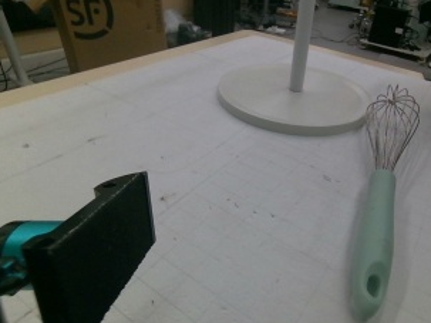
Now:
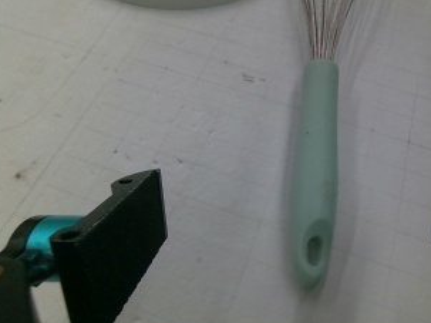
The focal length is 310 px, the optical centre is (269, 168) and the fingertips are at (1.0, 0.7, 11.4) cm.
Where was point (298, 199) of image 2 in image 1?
[362, 248]
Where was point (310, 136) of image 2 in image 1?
[375, 210]
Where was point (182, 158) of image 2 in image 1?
[274, 214]
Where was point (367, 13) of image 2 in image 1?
[418, 155]
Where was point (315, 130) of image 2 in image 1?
[378, 207]
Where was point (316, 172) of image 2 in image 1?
[377, 232]
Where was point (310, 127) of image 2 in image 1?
[375, 205]
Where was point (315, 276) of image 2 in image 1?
[374, 304]
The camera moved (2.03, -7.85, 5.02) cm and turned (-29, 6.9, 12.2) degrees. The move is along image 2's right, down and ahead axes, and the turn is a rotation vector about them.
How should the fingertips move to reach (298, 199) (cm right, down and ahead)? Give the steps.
Match in image 1: (362, 248)
Lens distortion: small
Without the rotation = (362, 248) rotated by (29, -6.9, -12.2) degrees = (321, 71)
Disparity in y = 71 - 199 = -128 px
Pixels from centre = 71 - 168 = -97 px
Depth = (focal length * move down - pixels from centre * move ahead) / disparity = (310 * (-7.85) - (-97) * 5.02) / (-128) = (-2433.5 - (-486.94)) / (-128) = -1946.56 / (-128) = 15.2 cm
Right of the camera = (x - centre x) * depth / focal length = (298 - 269) * 15.2 / 310 = 1.4 cm
Down from the camera = (y - centre y) * depth / focal length = (199 - 168) * 15.2 / 310 = 1.5 cm
From the fingertips = (right, down, depth) - fingertips = (1.4, 1.5, 15.2) - (1.0, 0.7, 11.4) = (0.4, 0.8, 3.8) cm
Would the fingertips close on that exact spot? no
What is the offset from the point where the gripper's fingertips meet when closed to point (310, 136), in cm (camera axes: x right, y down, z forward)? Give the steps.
Match in image 1: (375, 210)
Lens distortion: small
Without the rotation = (375, 210) rotated by (29, -6.9, -12.2) degrees = (330, 28)
Disparity in y = 28 - 136 = -108 px
Pixels from centre = 28 - 168 = -140 px
Depth = (focal length * move down - pixels from centre * move ahead) / disparity = (310 * (-7.85) - (-140) * 5.02) / (-108) = (-2433.5 - (-702.8)) / (-108) = -1730.7 / (-108) = 16.0 cm
Right of the camera = (x - centre x) * depth / focal length = (310 - 269) * 16.0 / 310 = 2.1 cm
Down from the camera = (y - centre y) * depth / focal length = (136 - 168) * 16.0 / 310 = -1.7 cm
From the fingertips = (right, down, depth) - fingertips = (2.1, -1.7, 16.0) - (1.0, 0.7, 11.4) = (1.1, -2.4, 4.6) cm
Would the fingertips close on that exact spot? no
